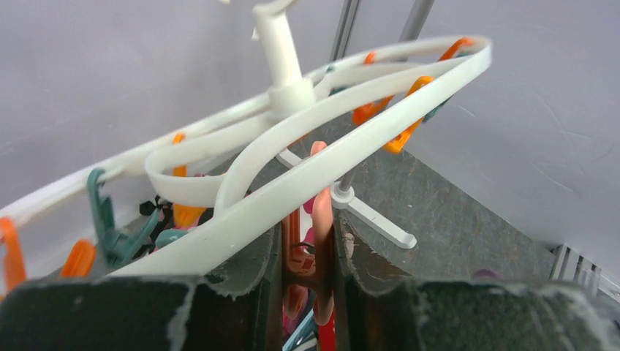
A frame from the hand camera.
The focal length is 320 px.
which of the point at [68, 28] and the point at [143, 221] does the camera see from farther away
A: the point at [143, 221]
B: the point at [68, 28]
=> A
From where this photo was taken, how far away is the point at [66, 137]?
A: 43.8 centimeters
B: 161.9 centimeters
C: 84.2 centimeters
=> A
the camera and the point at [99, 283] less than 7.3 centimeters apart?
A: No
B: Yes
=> B
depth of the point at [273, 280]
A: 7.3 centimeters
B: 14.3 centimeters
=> A
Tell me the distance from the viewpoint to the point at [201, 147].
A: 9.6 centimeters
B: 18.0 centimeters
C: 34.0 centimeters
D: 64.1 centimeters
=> B
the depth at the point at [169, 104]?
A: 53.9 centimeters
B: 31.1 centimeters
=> A
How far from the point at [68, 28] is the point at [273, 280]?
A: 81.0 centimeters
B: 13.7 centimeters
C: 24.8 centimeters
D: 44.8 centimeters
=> D
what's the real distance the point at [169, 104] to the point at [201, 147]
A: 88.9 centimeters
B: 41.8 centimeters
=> B
